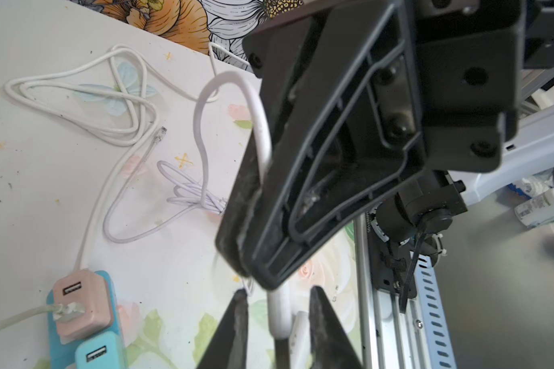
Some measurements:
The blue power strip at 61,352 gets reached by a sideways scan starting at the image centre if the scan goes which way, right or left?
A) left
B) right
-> A
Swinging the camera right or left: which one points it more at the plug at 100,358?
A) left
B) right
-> A
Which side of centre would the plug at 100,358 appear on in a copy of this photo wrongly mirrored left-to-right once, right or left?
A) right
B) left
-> A
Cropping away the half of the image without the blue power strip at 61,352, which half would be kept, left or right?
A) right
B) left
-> B
